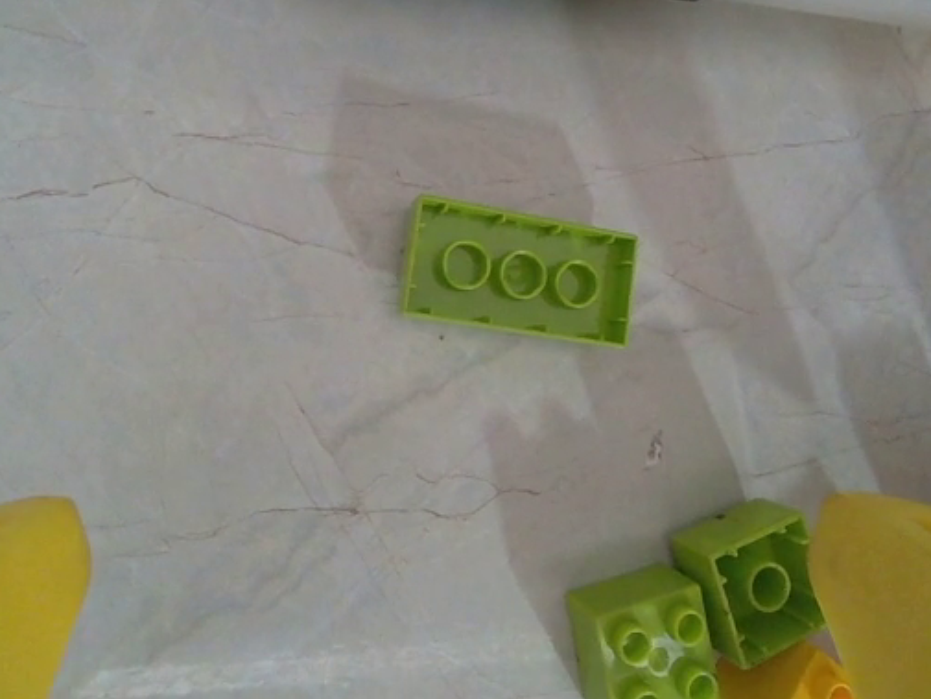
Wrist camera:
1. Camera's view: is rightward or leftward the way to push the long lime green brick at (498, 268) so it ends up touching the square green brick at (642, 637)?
Rightward
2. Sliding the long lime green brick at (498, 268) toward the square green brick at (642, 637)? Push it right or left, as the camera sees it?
Right
